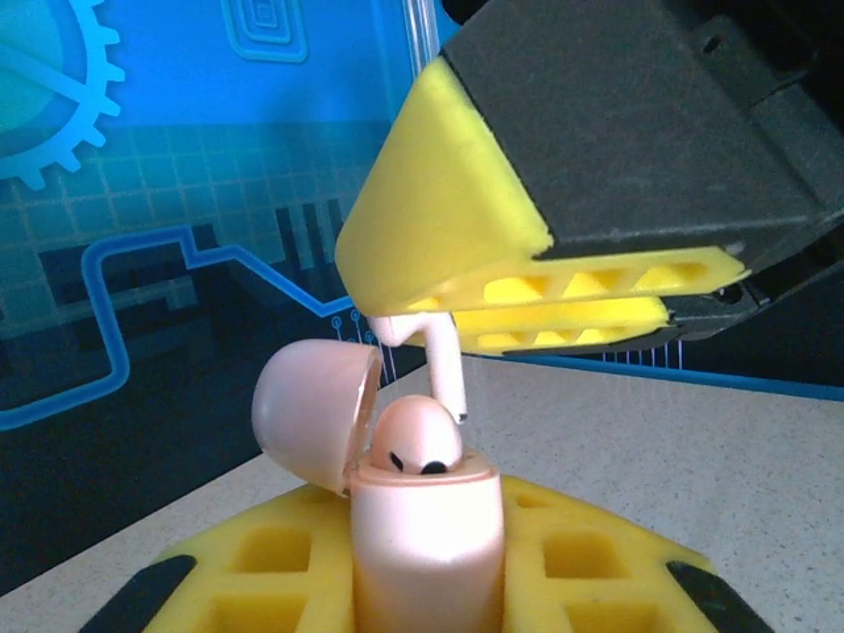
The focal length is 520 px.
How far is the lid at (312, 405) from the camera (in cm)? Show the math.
True span ≈ 1.9 cm
Edge pixels: (294, 474), (330, 340)
Apparent span = sqrt((330 - 294)^2 + (474 - 340)^2) = 139 px
Depth = focal length * true span / apparent span = 520 * 1.9 / 139 = 7.1 cm
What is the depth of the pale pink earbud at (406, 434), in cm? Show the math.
True span ≈ 1.1 cm
Edge pixels: (373, 434), (459, 434)
Apparent span = 459 - 373 = 86 px
Depth = focal length * true span / apparent span = 520 * 1.1 / 86 = 6.7 cm
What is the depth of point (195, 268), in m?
0.586
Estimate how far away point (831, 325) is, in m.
0.590
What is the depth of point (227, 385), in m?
0.618
